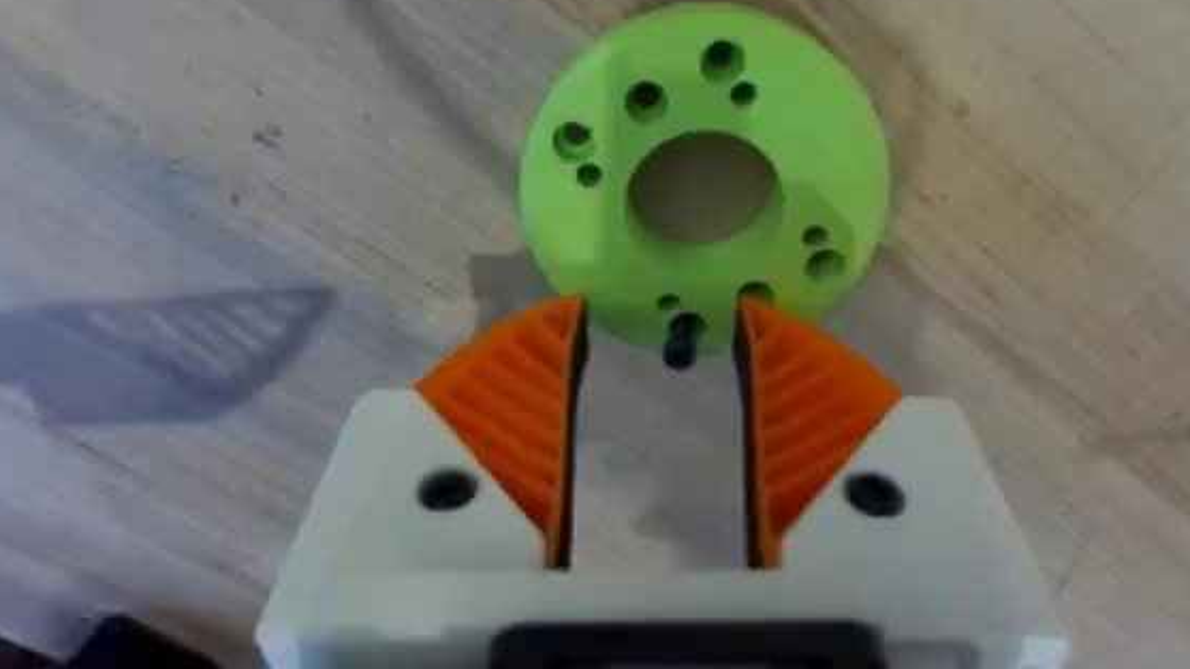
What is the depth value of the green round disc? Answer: roughly 17.3 cm
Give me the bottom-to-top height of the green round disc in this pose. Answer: roughly 2.1 cm
